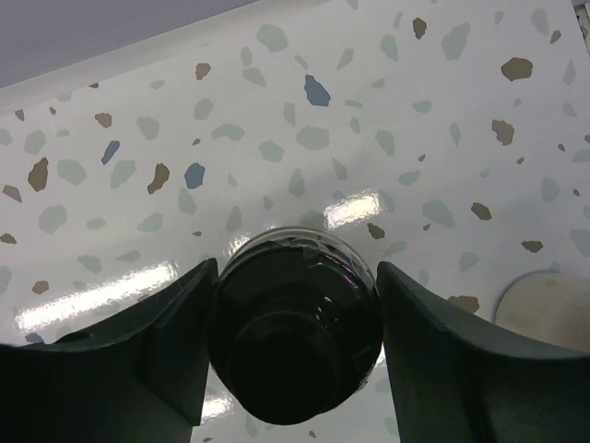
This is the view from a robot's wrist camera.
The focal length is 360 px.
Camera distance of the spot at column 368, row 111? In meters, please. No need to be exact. 0.22 meters.
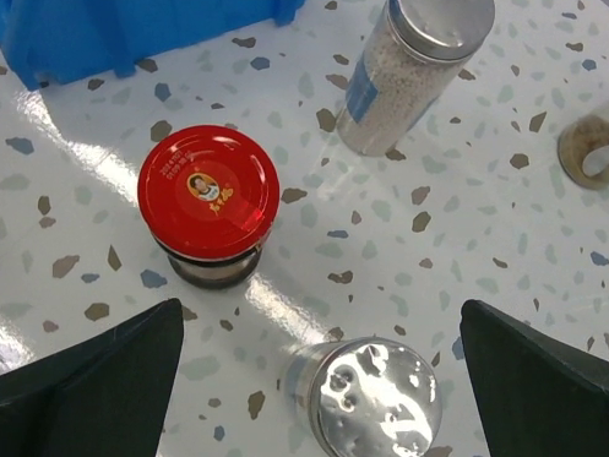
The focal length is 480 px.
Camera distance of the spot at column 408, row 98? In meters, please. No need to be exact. 0.31 meters.
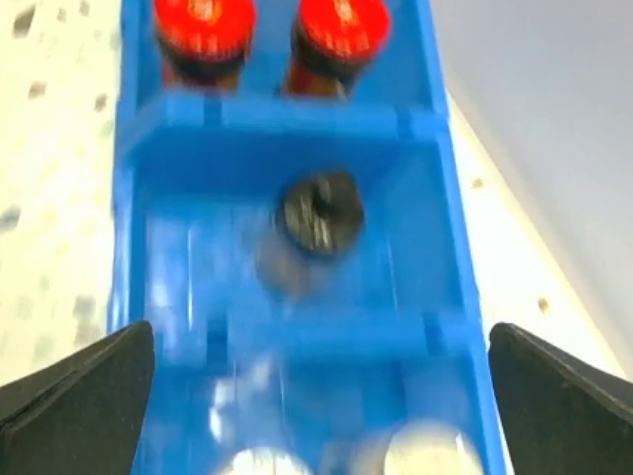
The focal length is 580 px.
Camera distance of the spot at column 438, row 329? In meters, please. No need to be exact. 0.37 meters.
